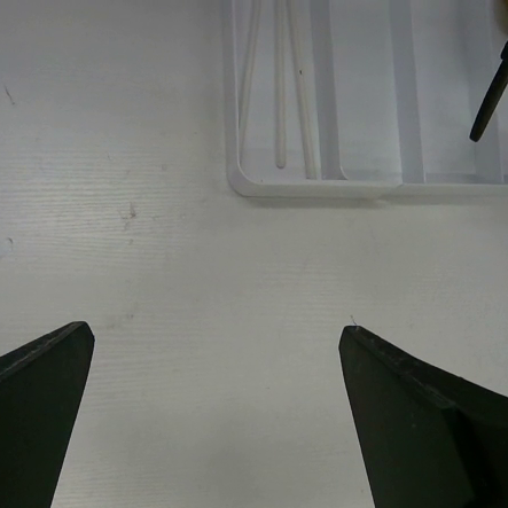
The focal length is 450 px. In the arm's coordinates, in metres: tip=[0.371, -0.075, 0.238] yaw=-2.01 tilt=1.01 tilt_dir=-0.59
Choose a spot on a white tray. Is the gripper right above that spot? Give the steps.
White tray: pixel (396, 71)
Going straight down, the gripper lands at: (164, 332)
Gap right in the image ~ 0.207 m
Gap up in the image ~ 0.242 m
Image right, in the arm's axes = (cos(yaw), sin(yaw)) = (cos(-2.01), sin(-2.01)) = (-0.425, -0.905)
Image up, in the arm's axes = (-sin(yaw), cos(yaw)) = (0.905, -0.425)
Move = gap right * image right + gap up * image up = 0.207 * (-0.425, -0.905) + 0.242 * (0.905, -0.425) = (0.131, -0.290) m
Goal = tip + move = (0.371, -0.075) + (0.131, -0.290) = (0.502, -0.365) m
Distance to move = sqrt(0.131**2 + (-0.290)**2) = 0.318 m
Lined up (within 0.02 m)? 0.318 >= 0.02, so no
